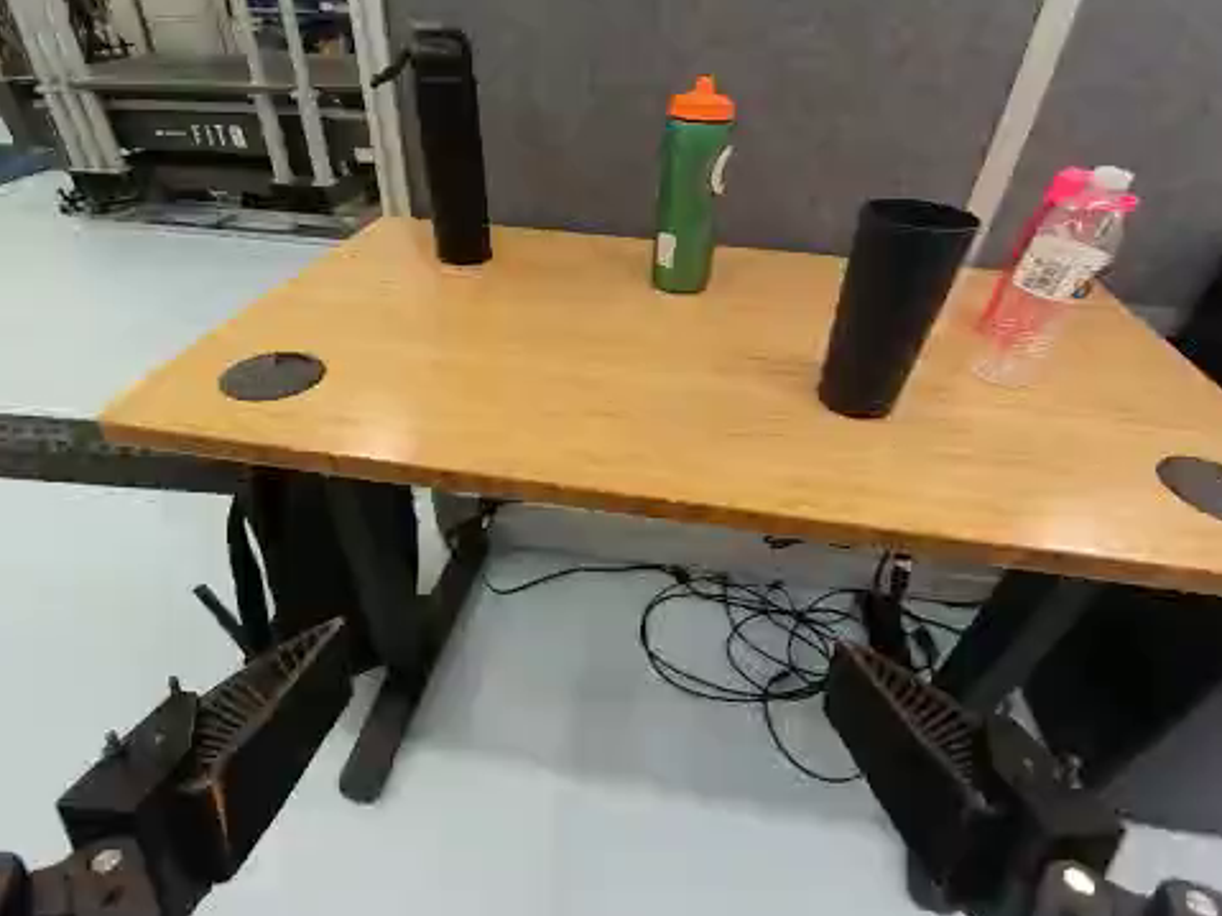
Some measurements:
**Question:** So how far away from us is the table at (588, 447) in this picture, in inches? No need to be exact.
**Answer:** approx. 20 inches

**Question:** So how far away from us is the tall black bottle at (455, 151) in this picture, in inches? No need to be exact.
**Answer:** approx. 27 inches

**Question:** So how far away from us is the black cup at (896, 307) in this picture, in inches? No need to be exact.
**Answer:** approx. 18 inches

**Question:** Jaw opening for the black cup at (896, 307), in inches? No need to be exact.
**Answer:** approx. 3 inches

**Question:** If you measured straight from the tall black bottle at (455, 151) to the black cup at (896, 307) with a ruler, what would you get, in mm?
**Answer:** approx. 514 millimetres

